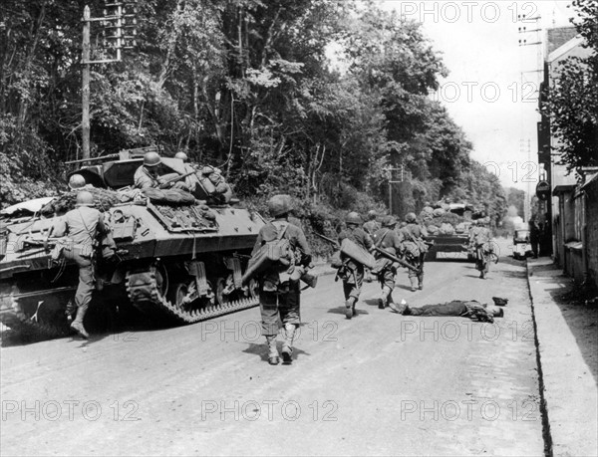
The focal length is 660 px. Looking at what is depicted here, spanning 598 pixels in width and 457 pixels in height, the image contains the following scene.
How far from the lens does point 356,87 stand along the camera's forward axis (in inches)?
1156

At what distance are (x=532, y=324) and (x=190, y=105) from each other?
16.2 m

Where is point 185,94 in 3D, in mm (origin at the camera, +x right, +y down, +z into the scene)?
(-3932, -4677, 23047)

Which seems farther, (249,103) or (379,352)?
(249,103)

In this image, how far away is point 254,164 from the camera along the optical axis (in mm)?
24188

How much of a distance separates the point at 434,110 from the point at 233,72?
101 ft

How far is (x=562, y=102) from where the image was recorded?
16.0 meters

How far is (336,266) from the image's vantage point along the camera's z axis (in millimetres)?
10609

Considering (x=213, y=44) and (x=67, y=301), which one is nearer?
(x=67, y=301)

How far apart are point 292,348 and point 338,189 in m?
22.9

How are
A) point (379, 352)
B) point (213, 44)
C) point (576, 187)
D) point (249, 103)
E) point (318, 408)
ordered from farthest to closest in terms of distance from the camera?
point (249, 103) → point (213, 44) → point (576, 187) → point (379, 352) → point (318, 408)

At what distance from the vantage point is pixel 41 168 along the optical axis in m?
15.9

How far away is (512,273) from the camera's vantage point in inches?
771

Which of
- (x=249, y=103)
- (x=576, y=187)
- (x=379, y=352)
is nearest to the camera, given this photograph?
(x=379, y=352)

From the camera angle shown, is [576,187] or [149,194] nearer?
[149,194]

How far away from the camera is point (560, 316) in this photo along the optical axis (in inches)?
395

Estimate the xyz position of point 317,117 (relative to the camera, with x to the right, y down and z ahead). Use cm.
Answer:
(75, -453, 2714)

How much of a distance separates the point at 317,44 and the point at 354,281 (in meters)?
17.5

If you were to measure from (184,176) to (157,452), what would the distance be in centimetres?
715

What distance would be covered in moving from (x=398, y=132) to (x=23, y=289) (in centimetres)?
3140

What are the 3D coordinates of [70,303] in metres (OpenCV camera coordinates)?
(-3.18, 1.04, 9.20)

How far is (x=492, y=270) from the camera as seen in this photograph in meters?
20.6

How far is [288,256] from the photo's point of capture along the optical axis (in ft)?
23.6
